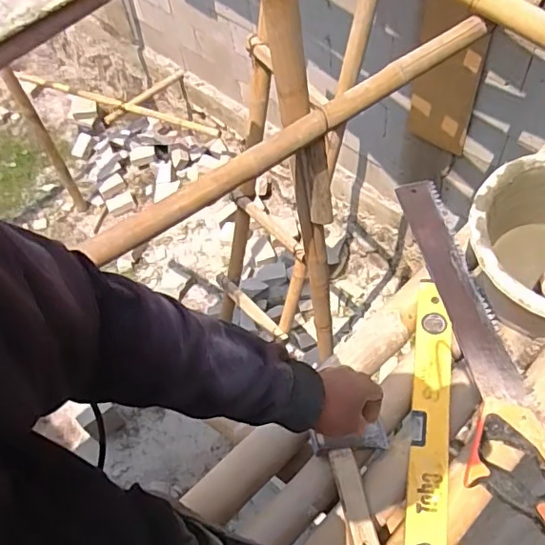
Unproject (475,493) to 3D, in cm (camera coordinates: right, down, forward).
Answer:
(25.6, 27.8, 63.9)

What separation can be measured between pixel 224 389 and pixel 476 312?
1.550 feet

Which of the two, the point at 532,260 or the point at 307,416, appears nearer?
the point at 307,416

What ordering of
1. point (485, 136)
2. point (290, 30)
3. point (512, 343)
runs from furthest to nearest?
1. point (485, 136)
2. point (290, 30)
3. point (512, 343)

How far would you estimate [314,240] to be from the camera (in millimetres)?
1674

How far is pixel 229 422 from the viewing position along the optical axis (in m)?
0.796

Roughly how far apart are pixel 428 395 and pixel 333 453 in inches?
5.93

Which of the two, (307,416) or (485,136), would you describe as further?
(485,136)

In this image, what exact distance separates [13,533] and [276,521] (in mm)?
441

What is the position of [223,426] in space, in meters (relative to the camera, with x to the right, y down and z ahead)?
(-0.072, 0.231, 0.800)

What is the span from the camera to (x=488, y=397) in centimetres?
69.3

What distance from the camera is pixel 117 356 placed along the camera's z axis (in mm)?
390

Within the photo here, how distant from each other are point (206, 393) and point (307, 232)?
1.256m

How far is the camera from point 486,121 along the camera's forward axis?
2539mm

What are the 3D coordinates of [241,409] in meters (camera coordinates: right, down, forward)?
(-0.026, 0.119, 0.461)

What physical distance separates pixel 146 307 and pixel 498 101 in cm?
244.5

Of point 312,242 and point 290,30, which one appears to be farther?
point 312,242

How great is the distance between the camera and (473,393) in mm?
722

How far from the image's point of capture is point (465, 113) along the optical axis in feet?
8.507

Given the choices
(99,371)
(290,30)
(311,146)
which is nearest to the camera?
(99,371)

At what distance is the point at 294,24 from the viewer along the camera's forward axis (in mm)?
1174

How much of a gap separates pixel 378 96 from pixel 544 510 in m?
1.038

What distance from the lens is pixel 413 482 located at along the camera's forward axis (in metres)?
0.642
